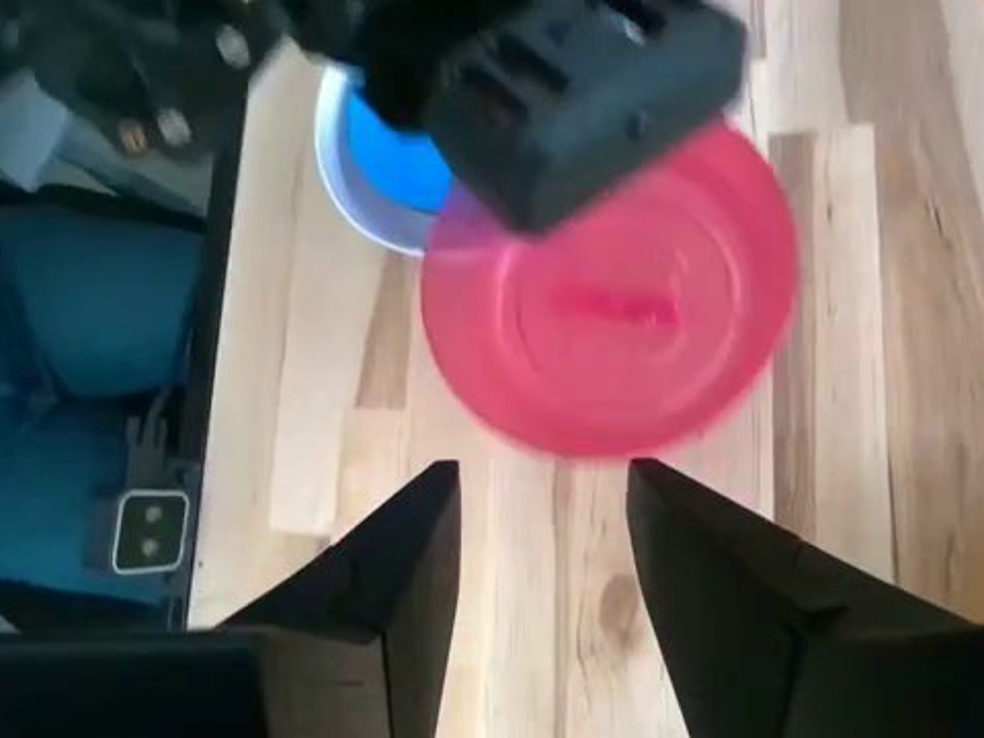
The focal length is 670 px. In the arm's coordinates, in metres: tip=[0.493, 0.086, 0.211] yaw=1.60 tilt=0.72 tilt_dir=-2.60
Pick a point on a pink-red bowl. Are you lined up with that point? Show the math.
Pink-red bowl: at (611, 290)
Going straight down, the gripper lands at: (704, 522)
Error right in the picture ~ -0.017 m
Error up in the picture ~ 0.081 m
Picture right, in the arm's axes = (cos(yaw), sin(yaw)) = (cos(1.60), sin(1.60)) = (-0.029, 1.000)
Picture up, in the arm's axes = (-sin(yaw), cos(yaw)) = (-1.000, -0.029)
Move = error right * picture right + error up * picture up = -0.017 * (-0.029, 1.000) + 0.081 * (-1.000, -0.029) = (-0.081, -0.019) m
New position = tip + move = (0.493, 0.086) + (-0.081, -0.019) = (0.412, 0.067) m
Length of the move = sqrt((-0.081)**2 + (-0.019)**2) = 0.083 m
Lined up (within 0.02 m)? 0.083 >= 0.02, so no
